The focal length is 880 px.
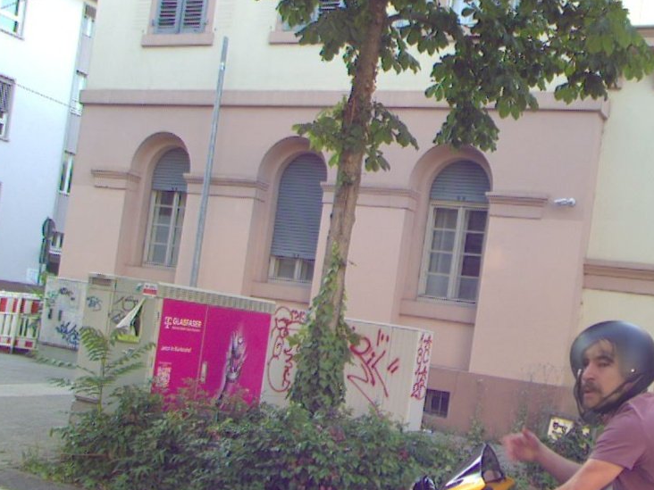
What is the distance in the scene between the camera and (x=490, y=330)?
11736mm

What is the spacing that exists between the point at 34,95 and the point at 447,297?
66.2 ft

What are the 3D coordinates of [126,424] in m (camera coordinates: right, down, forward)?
(-1.50, 1.31, 6.76)

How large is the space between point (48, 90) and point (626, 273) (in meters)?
22.7

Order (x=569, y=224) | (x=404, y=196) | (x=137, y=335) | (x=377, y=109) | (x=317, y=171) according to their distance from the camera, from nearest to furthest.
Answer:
(x=377, y=109) < (x=137, y=335) < (x=569, y=224) < (x=404, y=196) < (x=317, y=171)

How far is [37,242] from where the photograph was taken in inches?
1152

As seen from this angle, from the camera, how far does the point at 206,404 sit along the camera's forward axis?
24.2 ft

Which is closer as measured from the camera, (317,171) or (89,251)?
(317,171)

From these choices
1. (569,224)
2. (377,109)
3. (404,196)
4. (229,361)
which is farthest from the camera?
(404,196)

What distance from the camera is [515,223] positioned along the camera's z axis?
11.8 metres

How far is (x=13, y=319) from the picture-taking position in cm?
1693

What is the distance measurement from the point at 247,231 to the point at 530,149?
15.4 feet

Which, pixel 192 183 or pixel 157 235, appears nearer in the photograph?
pixel 192 183

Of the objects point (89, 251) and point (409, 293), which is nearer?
point (409, 293)

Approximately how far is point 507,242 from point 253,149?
452 cm

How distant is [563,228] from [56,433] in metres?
6.63

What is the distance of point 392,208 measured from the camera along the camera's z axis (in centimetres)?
1280

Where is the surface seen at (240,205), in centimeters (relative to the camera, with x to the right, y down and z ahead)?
(-133, -58, 1420)

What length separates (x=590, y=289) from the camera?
37.8ft

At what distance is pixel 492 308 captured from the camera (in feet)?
38.6

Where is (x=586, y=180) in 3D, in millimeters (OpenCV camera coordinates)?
(3390, -812, 11316)

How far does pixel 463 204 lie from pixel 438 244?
2.63ft

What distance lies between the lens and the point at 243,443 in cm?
597
